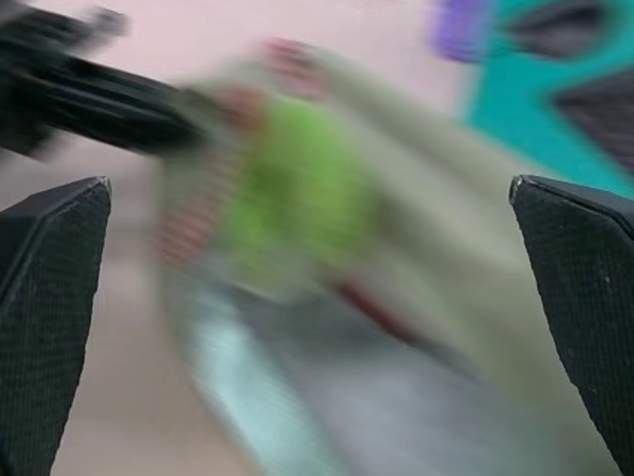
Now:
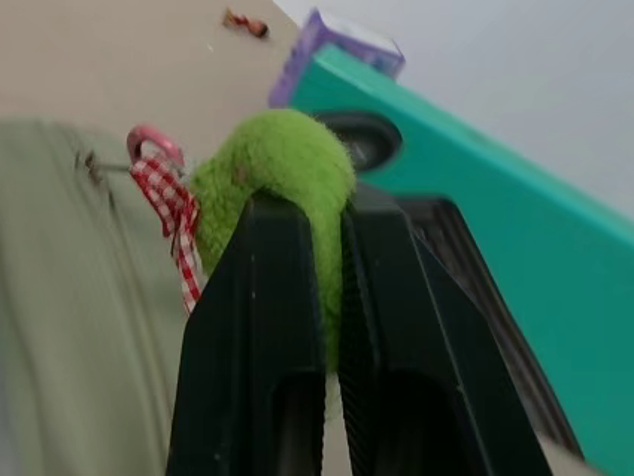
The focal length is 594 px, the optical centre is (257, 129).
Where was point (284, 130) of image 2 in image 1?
moved
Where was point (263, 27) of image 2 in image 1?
out of view
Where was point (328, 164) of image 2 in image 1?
moved
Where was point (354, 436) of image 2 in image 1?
on the gripper
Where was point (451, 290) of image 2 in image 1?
on the gripper
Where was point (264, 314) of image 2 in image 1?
on the gripper
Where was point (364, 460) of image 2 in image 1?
on the gripper
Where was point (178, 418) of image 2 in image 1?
on the gripper
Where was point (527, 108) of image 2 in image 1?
out of view
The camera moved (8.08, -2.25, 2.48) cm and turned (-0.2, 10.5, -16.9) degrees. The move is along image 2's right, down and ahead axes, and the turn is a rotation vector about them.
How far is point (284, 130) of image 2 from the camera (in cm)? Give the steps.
Match in image 1: it moved, so can't triangulate
Depth by eye ≈ 8.4 cm
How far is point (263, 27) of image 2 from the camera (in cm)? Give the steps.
Match in image 1: out of view, so can't triangulate
Depth by eye ≈ 77.7 cm
